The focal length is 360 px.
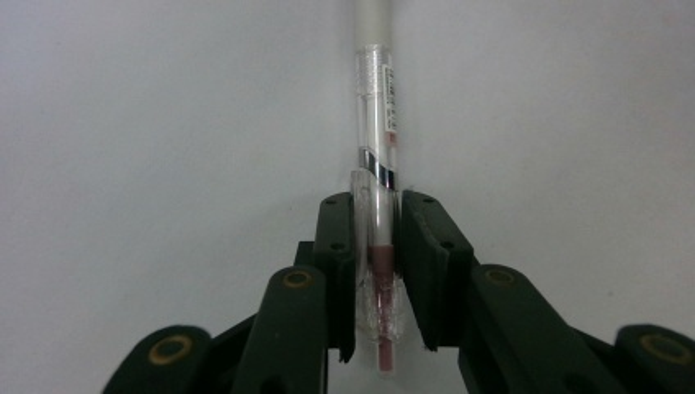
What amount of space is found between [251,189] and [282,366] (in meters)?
0.073

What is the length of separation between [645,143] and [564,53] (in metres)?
0.039

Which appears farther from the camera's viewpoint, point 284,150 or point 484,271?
point 284,150

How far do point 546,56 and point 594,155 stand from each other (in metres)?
0.036

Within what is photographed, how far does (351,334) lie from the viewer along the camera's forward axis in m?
0.073

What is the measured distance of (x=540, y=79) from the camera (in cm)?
11.7

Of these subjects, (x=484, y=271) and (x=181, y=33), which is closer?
(x=484, y=271)

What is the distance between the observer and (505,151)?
11.5 centimetres

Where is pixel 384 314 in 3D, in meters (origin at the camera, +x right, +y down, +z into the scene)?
(0.009, 0.030, 0.090)

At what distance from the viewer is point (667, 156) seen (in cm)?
11.5

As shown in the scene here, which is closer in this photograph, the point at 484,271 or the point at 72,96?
the point at 484,271

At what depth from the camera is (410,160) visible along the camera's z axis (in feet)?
0.376

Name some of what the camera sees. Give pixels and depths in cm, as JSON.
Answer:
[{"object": "pen", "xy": [374, 123], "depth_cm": 9.3}]

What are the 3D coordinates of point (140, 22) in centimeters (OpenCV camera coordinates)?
(-7.0, -5.9, 11.8)

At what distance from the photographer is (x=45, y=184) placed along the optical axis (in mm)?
114

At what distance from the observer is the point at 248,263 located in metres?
0.112

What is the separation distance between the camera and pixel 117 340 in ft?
0.360

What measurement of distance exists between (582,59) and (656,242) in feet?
0.208
